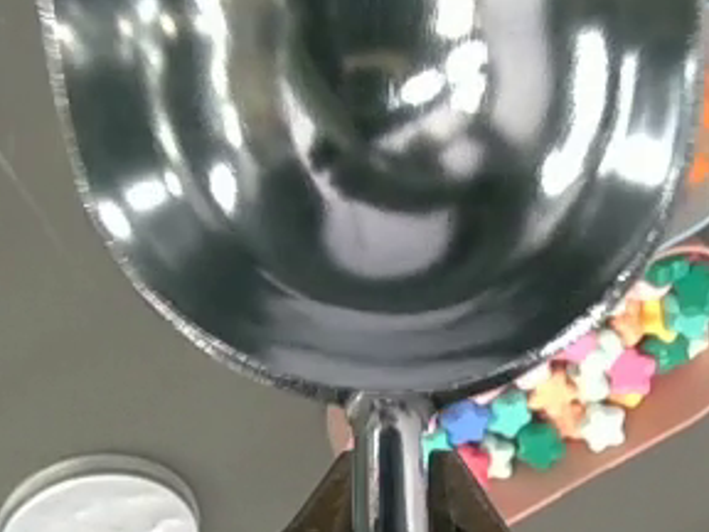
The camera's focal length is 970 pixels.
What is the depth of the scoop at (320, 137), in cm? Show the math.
Physical size ≈ 5.9 cm
Edges: (70, 137), (688, 137)
Size in pixels = 688 - 70 = 618 px
Distance from the camera = focal length · physical size / size in pixels = 970 · 5.9 / 618 = 9.3 cm
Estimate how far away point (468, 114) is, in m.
0.10
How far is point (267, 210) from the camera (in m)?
0.09
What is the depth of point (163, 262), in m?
0.09
